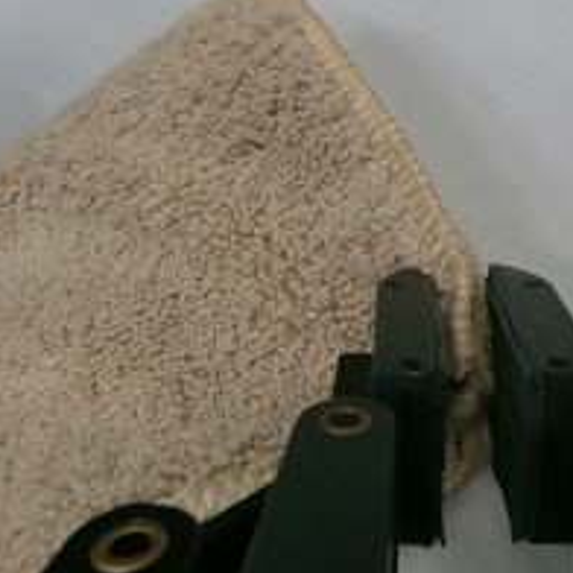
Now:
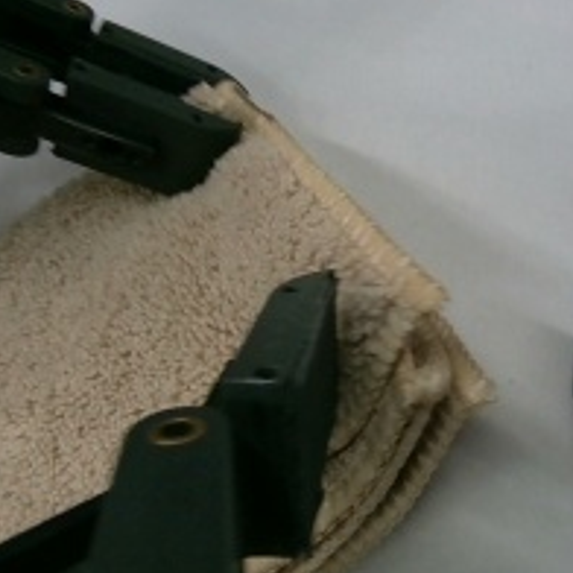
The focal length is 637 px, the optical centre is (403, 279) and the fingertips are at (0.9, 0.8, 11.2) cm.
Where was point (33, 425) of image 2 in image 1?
[70, 357]
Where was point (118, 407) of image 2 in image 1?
[165, 349]
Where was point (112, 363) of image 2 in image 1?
[159, 302]
